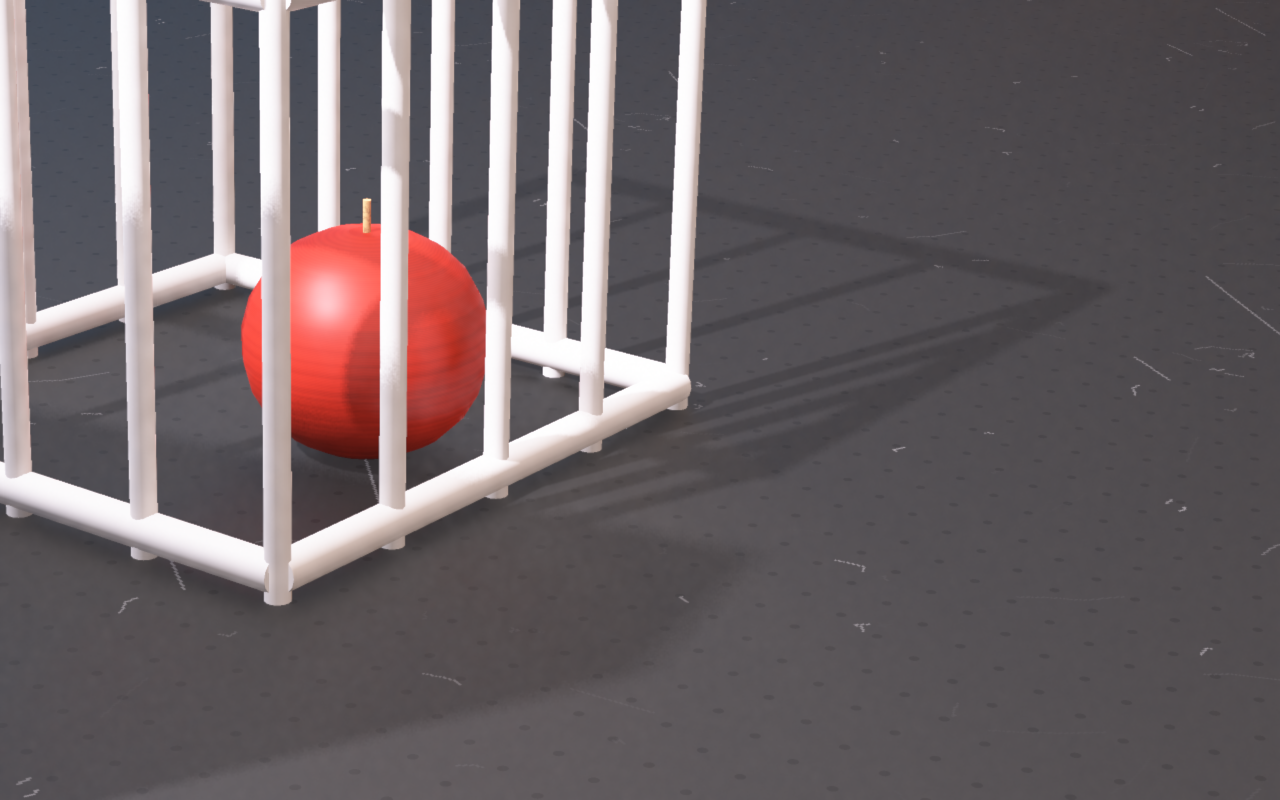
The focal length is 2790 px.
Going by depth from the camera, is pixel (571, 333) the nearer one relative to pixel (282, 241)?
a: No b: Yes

a

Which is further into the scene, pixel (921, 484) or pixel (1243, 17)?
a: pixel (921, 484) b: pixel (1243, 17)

b

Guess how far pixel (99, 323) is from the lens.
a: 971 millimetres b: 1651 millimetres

a

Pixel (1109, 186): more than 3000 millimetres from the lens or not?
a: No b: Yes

a

